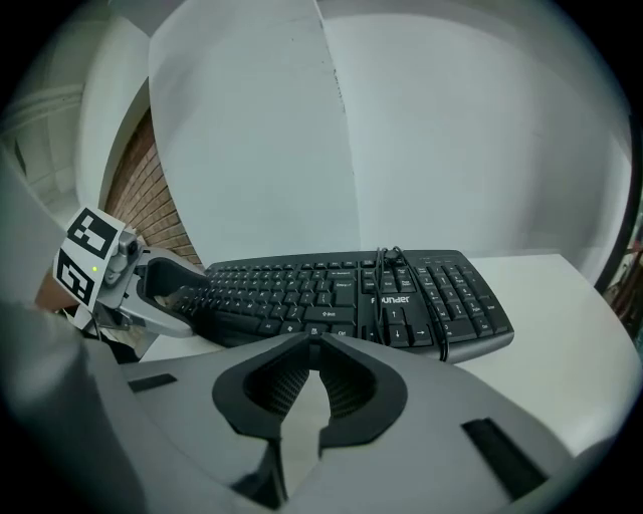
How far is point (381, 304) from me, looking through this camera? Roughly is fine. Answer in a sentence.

Point (381, 304) appears at a camera distance of 13 centimetres.

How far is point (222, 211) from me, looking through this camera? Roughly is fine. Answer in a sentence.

Point (222, 211) appears at a camera distance of 25 centimetres.

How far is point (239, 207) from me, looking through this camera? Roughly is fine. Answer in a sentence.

Point (239, 207) appears at a camera distance of 24 centimetres.

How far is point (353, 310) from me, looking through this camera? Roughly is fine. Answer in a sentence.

Point (353, 310) appears at a camera distance of 14 centimetres.

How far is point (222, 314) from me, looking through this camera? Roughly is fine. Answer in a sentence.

Point (222, 314) appears at a camera distance of 15 centimetres.

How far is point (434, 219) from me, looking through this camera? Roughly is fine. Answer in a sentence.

Point (434, 219) appears at a camera distance of 18 centimetres.

